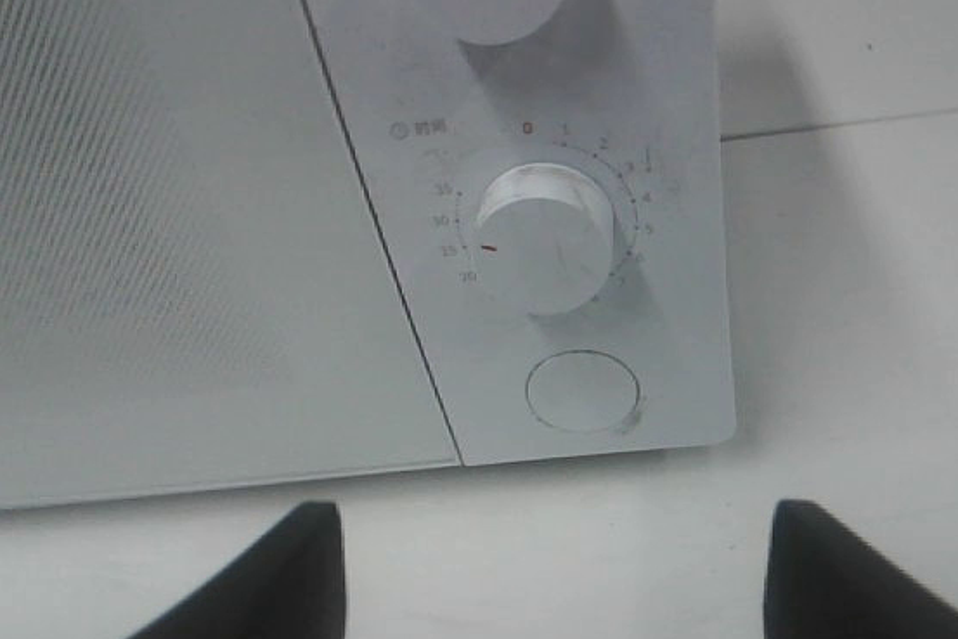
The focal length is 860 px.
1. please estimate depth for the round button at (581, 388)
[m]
0.267
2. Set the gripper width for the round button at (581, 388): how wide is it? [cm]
3.4
